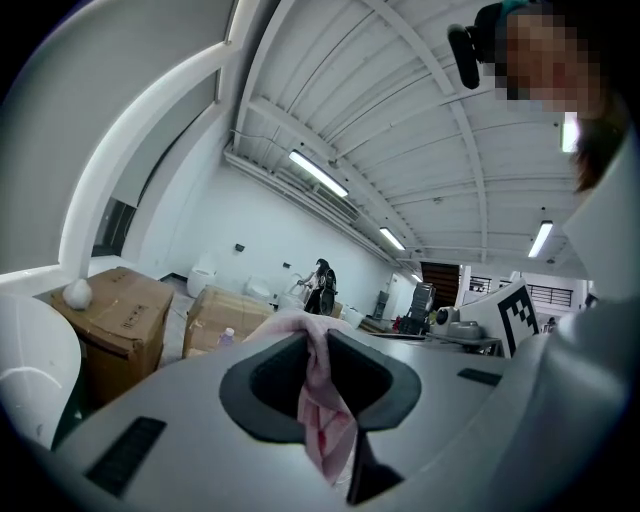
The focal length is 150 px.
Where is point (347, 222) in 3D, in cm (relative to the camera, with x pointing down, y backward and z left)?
(-82.2, -348.3, -73.1)

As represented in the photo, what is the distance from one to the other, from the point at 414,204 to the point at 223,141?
3503mm

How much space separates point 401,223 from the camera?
291.4cm

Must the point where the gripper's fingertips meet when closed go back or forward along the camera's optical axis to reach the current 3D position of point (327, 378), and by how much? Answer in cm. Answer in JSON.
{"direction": "back", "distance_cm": 2.2}

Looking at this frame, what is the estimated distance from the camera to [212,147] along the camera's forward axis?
1.651 metres

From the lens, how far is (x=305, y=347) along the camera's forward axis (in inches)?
3.74

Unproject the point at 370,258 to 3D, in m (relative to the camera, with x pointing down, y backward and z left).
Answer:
(0.045, -4.521, -1.669)

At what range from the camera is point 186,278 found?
227.8 centimetres

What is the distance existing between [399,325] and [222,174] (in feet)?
17.383

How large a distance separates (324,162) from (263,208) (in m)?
1.523

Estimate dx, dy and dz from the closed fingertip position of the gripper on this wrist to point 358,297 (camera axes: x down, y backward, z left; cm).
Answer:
(115.4, -421.1, -123.8)

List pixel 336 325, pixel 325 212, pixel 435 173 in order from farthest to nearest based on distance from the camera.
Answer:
1. pixel 325 212
2. pixel 435 173
3. pixel 336 325

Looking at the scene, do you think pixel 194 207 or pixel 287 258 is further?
pixel 287 258

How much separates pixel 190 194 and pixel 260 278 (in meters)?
1.987

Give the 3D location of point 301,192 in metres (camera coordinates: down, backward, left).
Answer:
(-1.298, -2.877, 0.303)

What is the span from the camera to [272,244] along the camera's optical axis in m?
3.094

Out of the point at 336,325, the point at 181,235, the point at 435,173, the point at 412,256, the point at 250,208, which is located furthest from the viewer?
the point at 412,256

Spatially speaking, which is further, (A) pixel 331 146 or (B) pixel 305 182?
(B) pixel 305 182

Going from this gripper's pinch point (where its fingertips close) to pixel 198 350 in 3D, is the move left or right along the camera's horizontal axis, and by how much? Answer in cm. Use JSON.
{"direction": "left", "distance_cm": 57.2}

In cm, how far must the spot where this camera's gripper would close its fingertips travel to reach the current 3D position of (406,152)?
234.3

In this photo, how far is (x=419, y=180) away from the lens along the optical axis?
6.164ft

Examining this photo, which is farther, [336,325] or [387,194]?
[387,194]

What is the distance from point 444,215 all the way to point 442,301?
9.007 ft

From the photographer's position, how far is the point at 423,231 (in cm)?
301.0

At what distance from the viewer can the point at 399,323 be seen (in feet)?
12.016

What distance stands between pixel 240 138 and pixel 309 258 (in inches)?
110.46

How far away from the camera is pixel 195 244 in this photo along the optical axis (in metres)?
2.327
